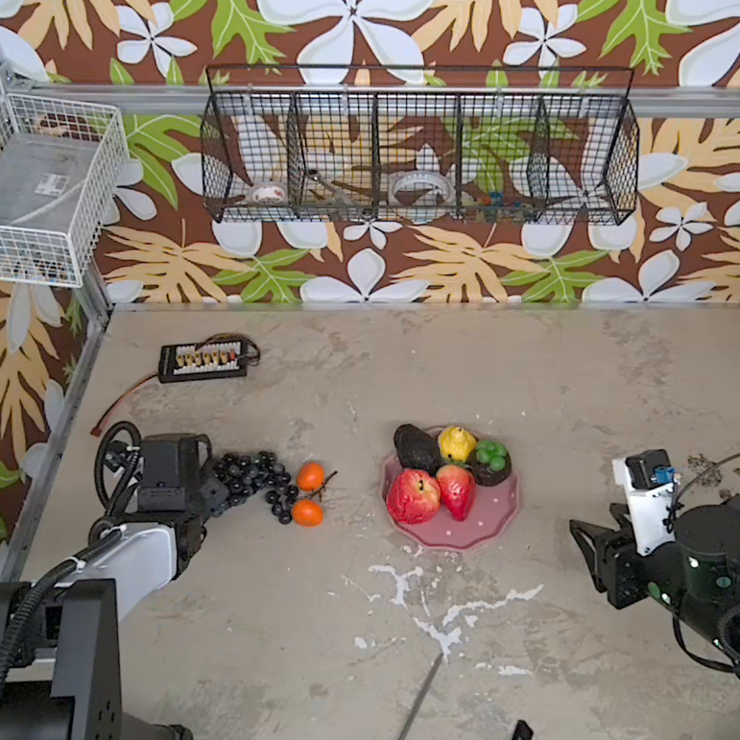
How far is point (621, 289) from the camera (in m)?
1.245
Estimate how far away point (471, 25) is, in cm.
88.5
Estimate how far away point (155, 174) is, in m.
1.053
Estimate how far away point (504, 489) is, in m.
0.976
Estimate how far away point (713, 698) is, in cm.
83.4
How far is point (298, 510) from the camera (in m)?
0.949
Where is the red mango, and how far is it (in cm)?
(457, 487), 93.5 cm
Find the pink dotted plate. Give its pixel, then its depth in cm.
(494, 507), 97.0 cm
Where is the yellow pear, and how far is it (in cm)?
(458, 443), 98.6 cm
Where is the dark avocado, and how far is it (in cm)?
(414, 449), 97.4 cm
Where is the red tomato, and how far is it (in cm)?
(411, 495), 90.7 cm
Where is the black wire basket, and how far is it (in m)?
(338, 145), 0.997 m
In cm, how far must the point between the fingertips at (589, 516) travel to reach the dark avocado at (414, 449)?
29.3
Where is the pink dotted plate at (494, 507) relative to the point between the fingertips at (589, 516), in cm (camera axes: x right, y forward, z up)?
-7.3, 21.8, -3.0
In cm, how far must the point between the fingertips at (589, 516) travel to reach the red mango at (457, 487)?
22.3
